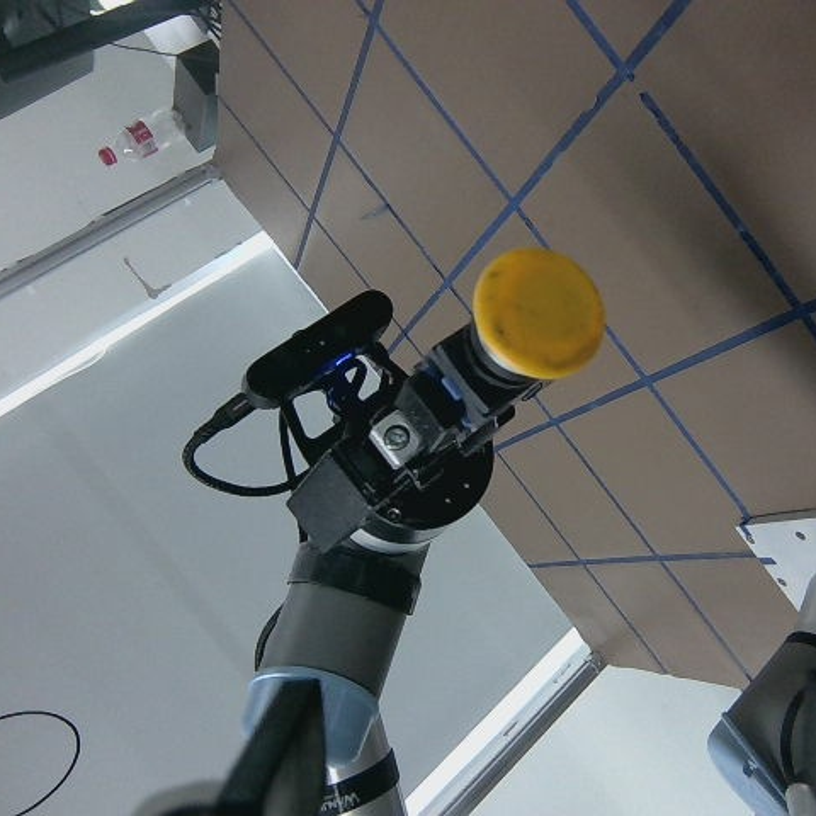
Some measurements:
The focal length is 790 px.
Camera distance of the yellow cap, in m?

0.226m

Up or down from the gripper's aim in the wrist cam: how far to the yellow cap, in m?

up 0.079m

